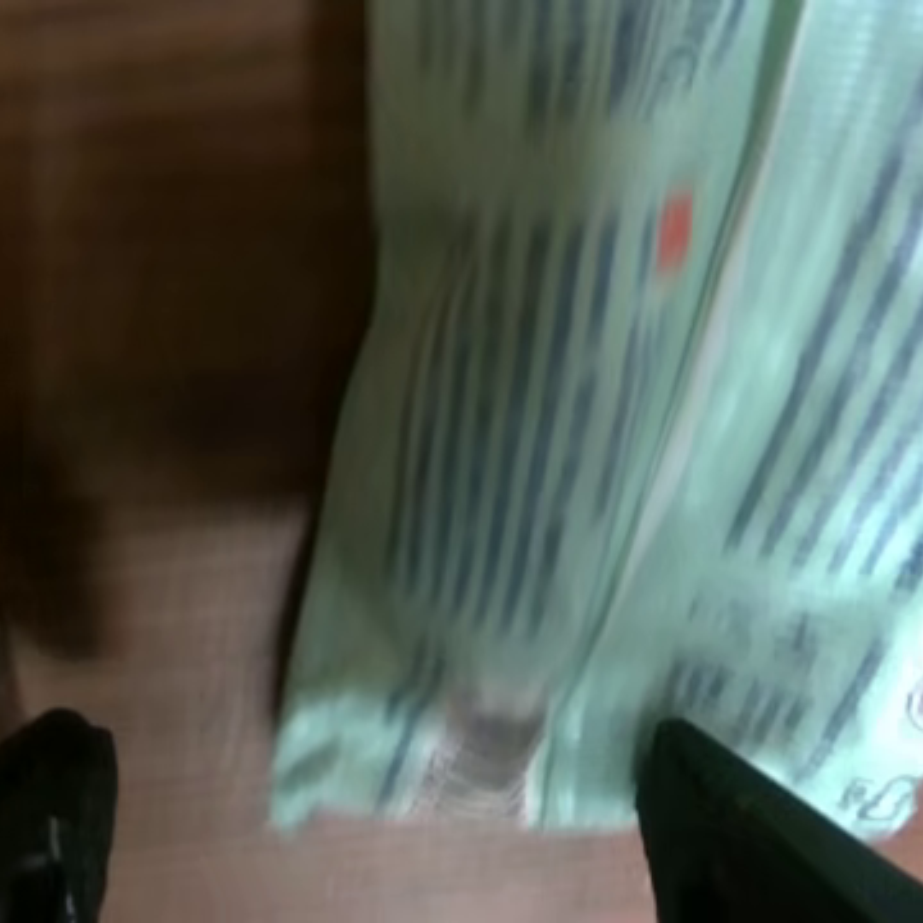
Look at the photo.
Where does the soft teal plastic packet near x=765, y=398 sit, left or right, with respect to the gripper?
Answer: Right
